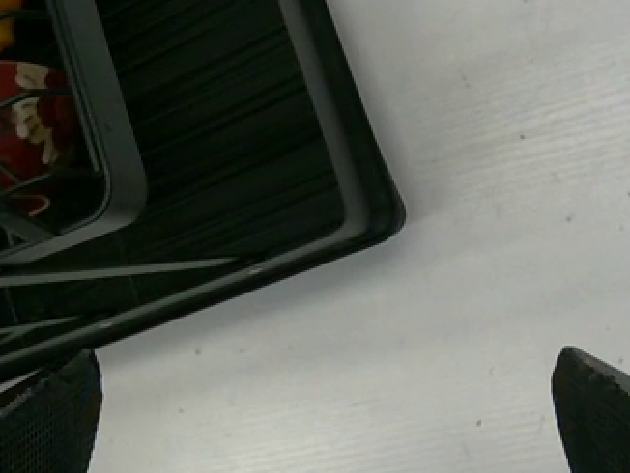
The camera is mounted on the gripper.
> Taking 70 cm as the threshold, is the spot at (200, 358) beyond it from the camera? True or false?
False
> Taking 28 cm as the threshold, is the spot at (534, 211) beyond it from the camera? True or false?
True
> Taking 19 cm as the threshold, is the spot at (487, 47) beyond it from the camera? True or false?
True
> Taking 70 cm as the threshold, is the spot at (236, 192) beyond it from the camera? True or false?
False
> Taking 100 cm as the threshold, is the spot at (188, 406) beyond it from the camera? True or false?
False
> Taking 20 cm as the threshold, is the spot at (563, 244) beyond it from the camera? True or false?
True
